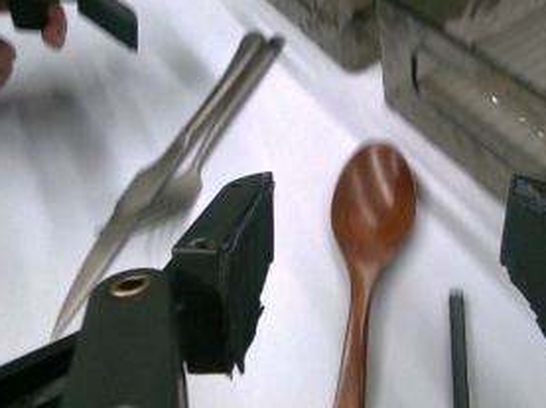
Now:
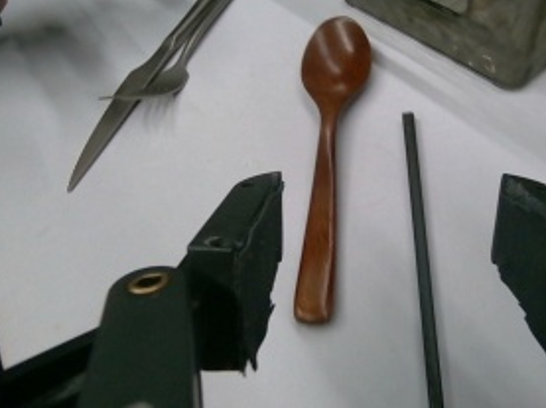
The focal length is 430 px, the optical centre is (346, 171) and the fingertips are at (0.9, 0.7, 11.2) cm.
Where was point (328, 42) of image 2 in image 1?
[364, 182]
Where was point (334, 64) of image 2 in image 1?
[370, 213]
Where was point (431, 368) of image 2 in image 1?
out of view
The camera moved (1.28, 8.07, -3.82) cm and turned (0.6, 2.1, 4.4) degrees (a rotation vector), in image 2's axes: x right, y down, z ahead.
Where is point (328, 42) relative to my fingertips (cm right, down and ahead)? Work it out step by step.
Match in image 1: (364, 182)
Lens distortion: small
Without the rotation = (364, 182) rotated by (-0.6, -2.1, -4.4) degrees = (349, 186)
Parallax in y = 186 - 42 = 144 px
Pixels from centre = 186 - 171 = 15 px
Depth = (focal length * move down - pixels from centre * move ahead) / parallax = (430 * 8.07 - 15 * (-3.82)) / 144 = (3470.1 - (-57.3)) / 144 = 3527.4 / 144 = 24.5 cm
Right of the camera = (x - centre x) * depth / focal length = (328 - 346) * 24.5 / 430 = -1.0 cm
Down from the camera = (y - centre y) * depth / focal length = (42 - 171) * 24.5 / 430 = -7.3 cm
Offset = (right, down, depth) - fingertips = (-1.0, -7.3, 24.5) - (0.9, 0.7, 11.2) = (-1.9, -8.0, 13.3) cm
Between the fingers? no
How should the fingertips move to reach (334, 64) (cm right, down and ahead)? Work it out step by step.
Match in image 1: (370, 213)
Lens distortion: small
Without the rotation = (370, 213) rotated by (-0.6, -2.1, -4.4) degrees = (358, 216)
Parallax in y = 216 - 64 = 152 px
Pixels from centre = 216 - 171 = 45 px
Depth = (focal length * move down - pixels from centre * move ahead) / parallax = (430 * 8.07 - 45 * (-3.82)) / 152 = (3470.1 - (-171.9)) / 152 = 3642 / 152 = 24.0 cm
Right of the camera = (x - centre x) * depth / focal length = (334 - 346) * 24.0 / 430 = -0.7 cm
Down from the camera = (y - centre y) * depth / focal length = (64 - 171) * 24.0 / 430 = -6.0 cm
Offset = (right, down, depth) - fingertips = (-0.7, -6.0, 24.0) - (0.9, 0.7, 11.2) = (-1.6, -6.7, 12.8) cm
Between the fingers? no
